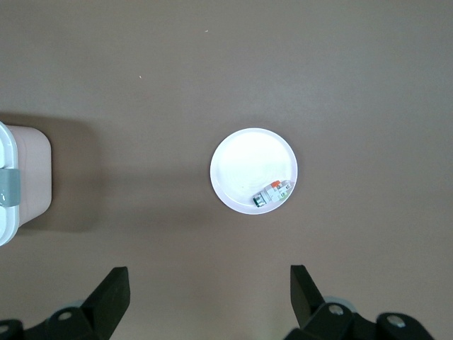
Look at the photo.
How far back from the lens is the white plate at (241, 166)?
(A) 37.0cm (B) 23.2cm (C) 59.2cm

C

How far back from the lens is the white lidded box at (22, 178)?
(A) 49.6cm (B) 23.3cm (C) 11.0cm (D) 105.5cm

A

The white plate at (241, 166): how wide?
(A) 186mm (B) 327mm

A

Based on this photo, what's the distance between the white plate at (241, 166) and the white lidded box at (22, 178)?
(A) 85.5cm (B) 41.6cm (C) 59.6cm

B

